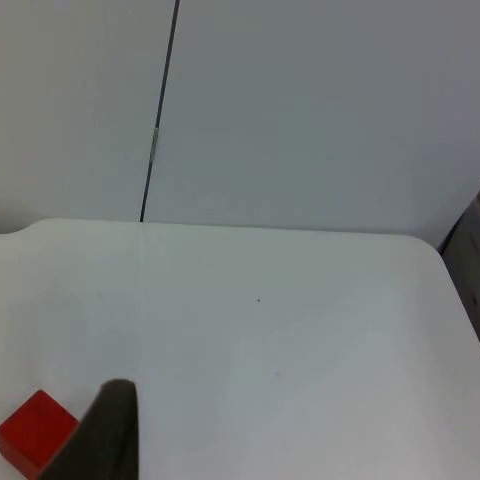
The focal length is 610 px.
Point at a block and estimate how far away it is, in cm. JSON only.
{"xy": [37, 431], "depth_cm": 49.5}
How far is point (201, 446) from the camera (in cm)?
55.8
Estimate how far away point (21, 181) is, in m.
0.670
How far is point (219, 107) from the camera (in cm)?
61.1
